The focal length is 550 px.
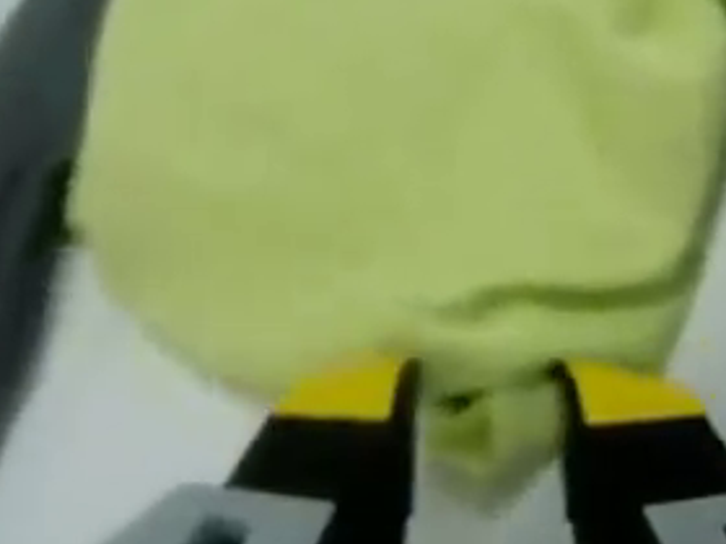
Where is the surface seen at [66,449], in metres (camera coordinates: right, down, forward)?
(-0.094, 0.060, 0.149)

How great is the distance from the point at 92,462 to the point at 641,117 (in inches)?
7.91

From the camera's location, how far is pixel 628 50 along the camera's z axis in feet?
0.522

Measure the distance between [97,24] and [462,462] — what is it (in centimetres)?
22.4

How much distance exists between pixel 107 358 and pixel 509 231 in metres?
0.127

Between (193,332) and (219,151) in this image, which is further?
(219,151)

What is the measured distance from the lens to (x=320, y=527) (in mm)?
68

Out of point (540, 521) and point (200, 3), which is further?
point (200, 3)

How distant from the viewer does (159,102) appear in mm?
186

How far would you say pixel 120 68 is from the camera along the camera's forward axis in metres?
0.196

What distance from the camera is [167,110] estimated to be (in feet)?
0.607

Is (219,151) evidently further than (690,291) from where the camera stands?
Yes

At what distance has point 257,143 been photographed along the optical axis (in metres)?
0.176

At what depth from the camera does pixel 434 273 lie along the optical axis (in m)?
0.147

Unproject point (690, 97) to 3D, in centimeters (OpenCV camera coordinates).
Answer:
(10.1, -5.1, 14.2)

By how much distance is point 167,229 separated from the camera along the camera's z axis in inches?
6.63

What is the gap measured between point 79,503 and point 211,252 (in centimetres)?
9.2

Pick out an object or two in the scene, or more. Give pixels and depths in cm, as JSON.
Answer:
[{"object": "yellow-green sweater", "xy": [385, 99], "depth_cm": 17.7}]
